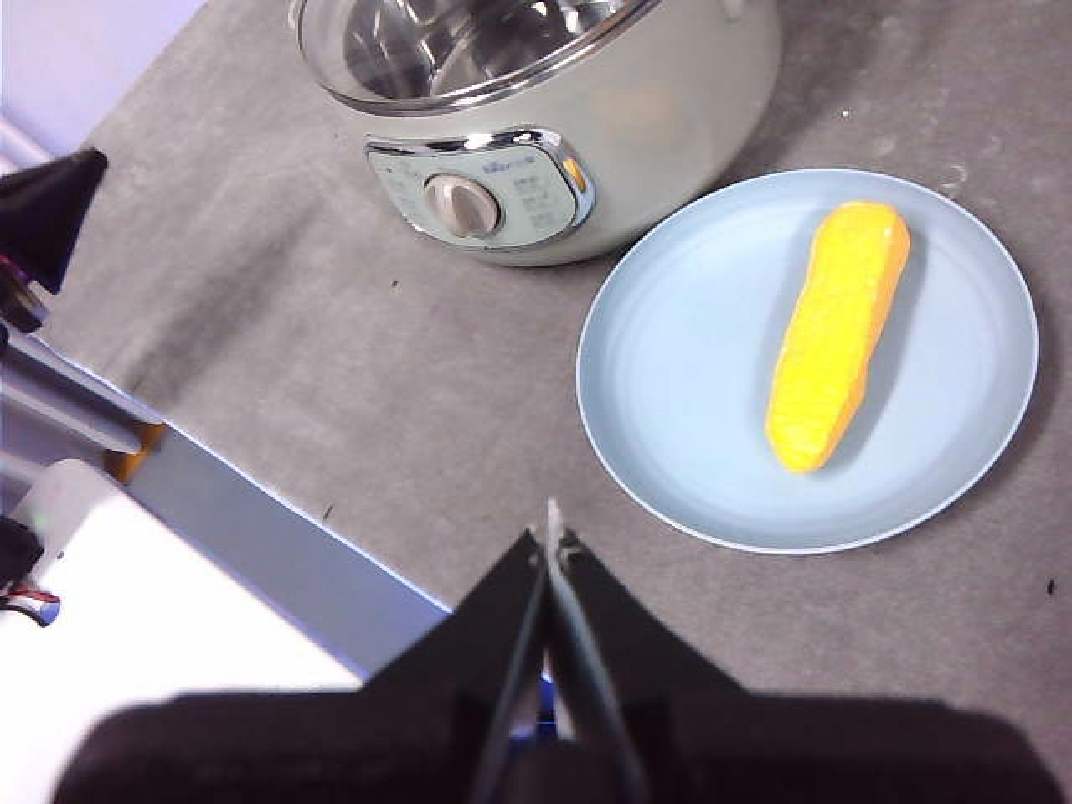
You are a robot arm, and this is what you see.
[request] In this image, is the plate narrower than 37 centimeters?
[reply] Yes
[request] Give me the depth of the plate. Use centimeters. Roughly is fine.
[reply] Roughly 37 centimeters
